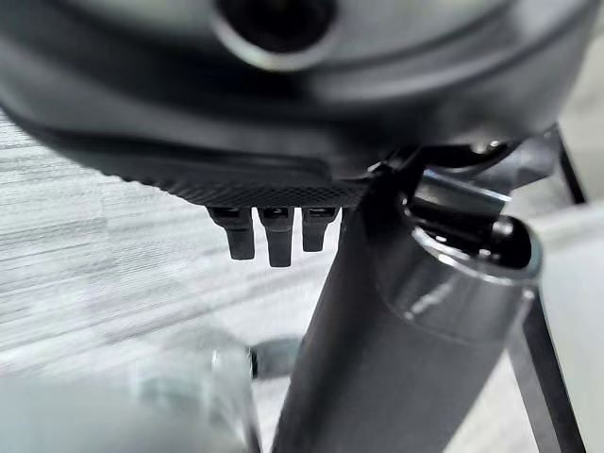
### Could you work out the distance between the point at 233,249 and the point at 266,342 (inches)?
19.0

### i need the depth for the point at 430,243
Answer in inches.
2.5

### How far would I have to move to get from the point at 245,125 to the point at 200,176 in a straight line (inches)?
0.8

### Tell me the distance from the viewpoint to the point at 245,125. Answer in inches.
2.2

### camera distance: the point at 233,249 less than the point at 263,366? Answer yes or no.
yes

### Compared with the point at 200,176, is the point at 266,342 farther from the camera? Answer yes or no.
yes

